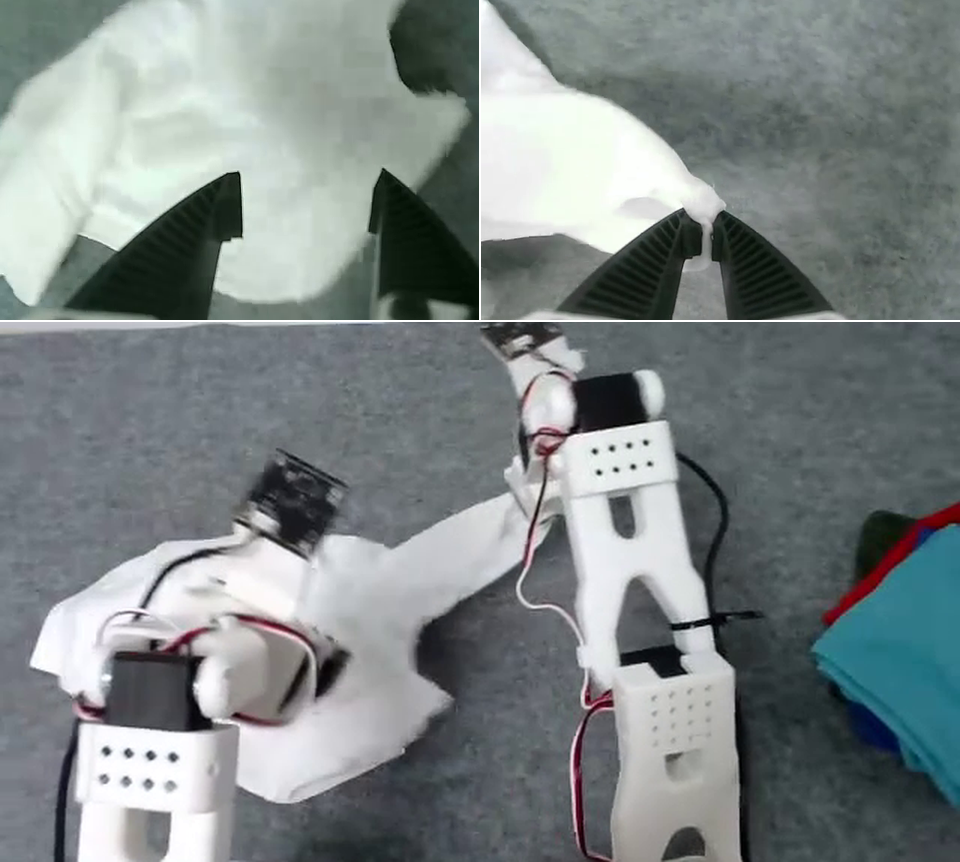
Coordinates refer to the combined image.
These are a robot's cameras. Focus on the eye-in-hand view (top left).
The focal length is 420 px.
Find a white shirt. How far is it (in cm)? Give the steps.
Pixel: (248, 103)
Endpoints: (16, 96), (456, 96)
Span in pixels = 456 - 16 = 440 px
True span ≈ 28.4 cm
Distance from the camera = focal length * true span / span in pixels = 420 * 28.4 / 440 = 27.1 cm
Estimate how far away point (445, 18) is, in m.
0.242
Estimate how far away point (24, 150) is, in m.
0.285
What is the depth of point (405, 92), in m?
0.235
